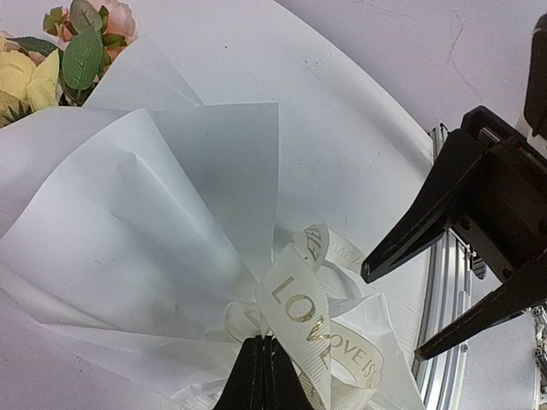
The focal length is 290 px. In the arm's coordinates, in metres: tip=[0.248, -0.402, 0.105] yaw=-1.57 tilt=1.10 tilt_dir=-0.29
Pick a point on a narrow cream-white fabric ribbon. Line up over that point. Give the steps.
Narrow cream-white fabric ribbon: pixel (289, 309)
Where the gripper would land: (267, 347)
Gap right in the image: about -0.002 m
Gap up in the image: about 0.010 m
Image right, in the arm's axes = (cos(yaw), sin(yaw)) = (cos(-1.57), sin(-1.57)) = (0.001, -1.000)
Image up, in the arm's axes = (-sin(yaw), cos(yaw)) = (1.000, 0.001)
Move = gap right * image right + gap up * image up = -0.002 * (0.001, -1.000) + 0.010 * (1.000, 0.001) = (0.010, 0.002) m
Target = tip + move = (0.248, -0.402) + (0.010, 0.002) = (0.258, -0.400) m
Distance to move = sqrt(0.010^2 + 0.002^2) = 0.010 m
Lined up before moving (within 0.02 m)? 0.010 < 0.02, so yes
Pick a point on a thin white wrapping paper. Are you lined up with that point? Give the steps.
Thin white wrapping paper: pixel (120, 191)
Where the gripper would land: (267, 347)
Gap right in the image: about -0.059 m
Gap up in the image: about 0.044 m
Image right, in the arm's axes = (cos(yaw), sin(yaw)) = (cos(-1.57), sin(-1.57)) = (0.001, -1.000)
Image up, in the arm's axes = (-sin(yaw), cos(yaw)) = (1.000, 0.001)
Move = gap right * image right + gap up * image up = -0.059 * (0.001, -1.000) + 0.044 * (1.000, 0.001) = (0.044, 0.059) m
Target = tip + move = (0.248, -0.402) + (0.044, 0.059) = (0.292, -0.343) m
Distance to move = sqrt(0.044^2 + 0.059^2) = 0.074 m
Lined up (within 0.02 m)? 0.074 >= 0.02, so no
